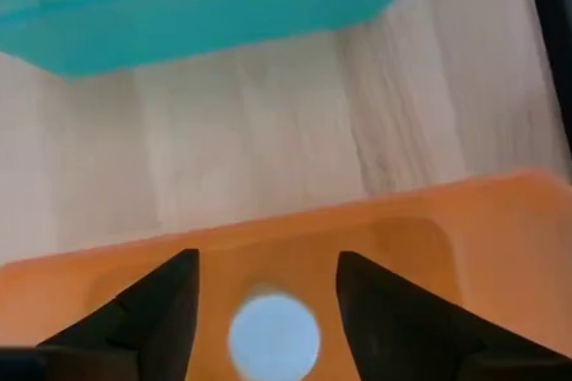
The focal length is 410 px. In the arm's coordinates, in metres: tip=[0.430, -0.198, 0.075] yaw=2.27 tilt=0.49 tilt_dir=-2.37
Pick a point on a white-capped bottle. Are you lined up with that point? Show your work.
White-capped bottle: pixel (275, 340)
Spot straight below the gripper: (261, 266)
Gap right in the picture ~ 0.002 m
Gap up in the picture ~ -0.020 m
Picture right, in the arm's axes = (cos(yaw), sin(yaw)) = (cos(2.27), sin(2.27)) = (-0.644, 0.765)
Picture up, in the arm's axes = (-sin(yaw), cos(yaw)) = (-0.765, -0.644)
Move = gap right * picture right + gap up * picture up = 0.002 * (-0.644, 0.765) + (-0.020) * (-0.765, -0.644) = (0.014, 0.014) m
New position = tip + move = (0.430, -0.198) + (0.014, 0.014) = (0.444, -0.184) m
Length of the move = sqrt(0.014**2 + 0.014**2) = 0.01980 m
Lined up (within 0.02 m)? 0.01980 < 0.02, so yes
